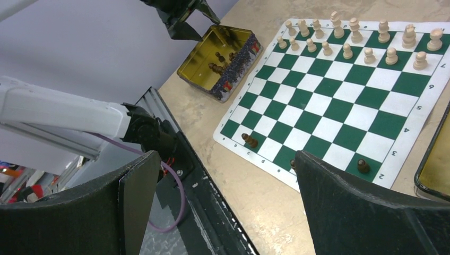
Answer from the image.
lateral offset of the board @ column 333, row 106 from the gripper fingers?

Maybe 0.179 m right.

would 0.13 m of forward travel leave the gripper short of the board
Answer yes or no.

Yes.

